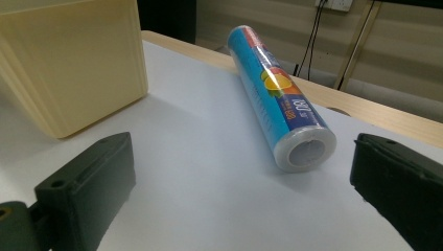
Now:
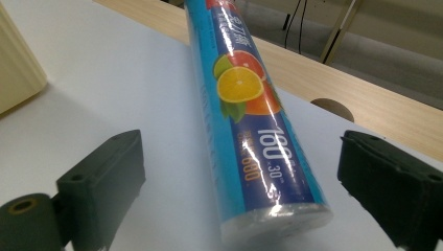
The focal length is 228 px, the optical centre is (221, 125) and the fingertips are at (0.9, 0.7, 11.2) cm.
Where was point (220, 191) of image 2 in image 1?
[273, 129]
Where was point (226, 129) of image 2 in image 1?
[273, 101]
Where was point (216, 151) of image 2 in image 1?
[268, 112]
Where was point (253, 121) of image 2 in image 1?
[288, 96]
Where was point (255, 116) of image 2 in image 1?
[289, 94]
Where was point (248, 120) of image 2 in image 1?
[285, 96]
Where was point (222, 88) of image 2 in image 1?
[267, 84]
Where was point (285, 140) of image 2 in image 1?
[307, 104]
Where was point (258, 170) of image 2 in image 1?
[294, 114]
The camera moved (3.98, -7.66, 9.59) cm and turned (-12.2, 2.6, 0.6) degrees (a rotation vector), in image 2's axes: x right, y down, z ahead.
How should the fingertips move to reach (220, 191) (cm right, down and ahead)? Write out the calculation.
In image 1: (273, 129)
Lens distortion: small
With the camera's turn undone = (273, 129) rotated by (12.2, -2.6, -0.6) degrees = (263, 80)
Disparity in y = 80 - 191 = -111 px
Pixels from centre = 80 - 125 = -45 px
Depth = (focal length × move down - pixels from centre × move ahead) / disparity = (228 × (-7.66) - (-45) × 9.59) / (-111) = (-1746.48 - (-431.55)) / (-111) = -1314.93 / (-111) = 11.8 cm
Right of the camera = (x - centre x) × depth / focal length = (220 - 221) × 11.8 / 228 = -0.1 cm
Down from the camera = (y - centre y) × depth / focal length = (191 - 125) × 11.8 / 228 = 3.4 cm
From the fingertips = (right, down, depth) - fingertips = (-0.1, 3.4, 11.8) - (0.9, 0.7, 11.2) = (-1.0, 2.7, 0.6) cm
Between the fingers? no
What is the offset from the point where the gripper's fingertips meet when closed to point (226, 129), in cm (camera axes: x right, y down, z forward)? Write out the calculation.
In image 1: (273, 101)
Lens distortion: small
With the camera's turn undone = (273, 101) rotated by (12.2, -2.6, -0.6) degrees = (264, 50)
Disparity in y = 50 - 129 = -79 px
Pixels from centre = 50 - 125 = -75 px
Depth = (focal length × move down - pixels from centre × move ahead) / disparity = (228 × (-7.66) - (-75) × 9.59) / (-79) = (-1746.48 - (-719.25)) / (-79) = -1027.23 / (-79) = 13.0 cm
Right of the camera = (x - centre x) × depth / focal length = (226 - 221) × 13.0 / 228 = 0.3 cm
Down from the camera = (y - centre y) × depth / focal length = (129 - 125) × 13.0 / 228 = 0.2 cm
From the fingertips = (right, down, depth) - fingertips = (0.3, 0.2, 13.0) - (0.9, 0.7, 11.2) = (-0.6, -0.5, 1.8) cm
Between the fingers? no
